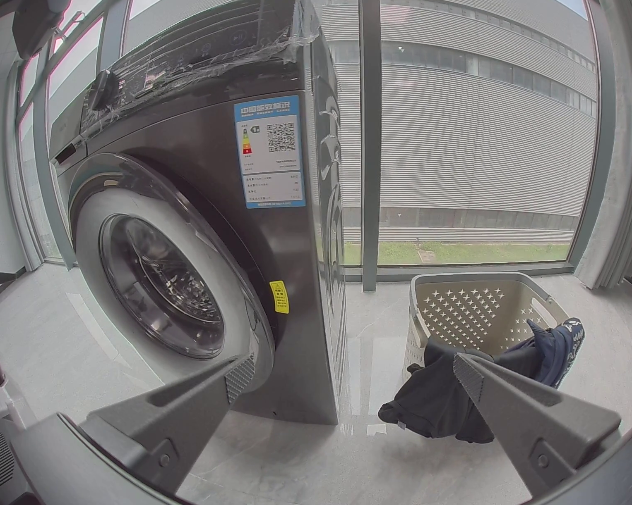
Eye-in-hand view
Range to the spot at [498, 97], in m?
About 0.632 m.
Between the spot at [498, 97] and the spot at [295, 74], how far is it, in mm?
About 1117 mm.
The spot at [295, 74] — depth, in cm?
About 16.3 cm.
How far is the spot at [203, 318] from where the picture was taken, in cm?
About 47.9 cm.
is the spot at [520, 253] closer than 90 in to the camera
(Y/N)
Y.
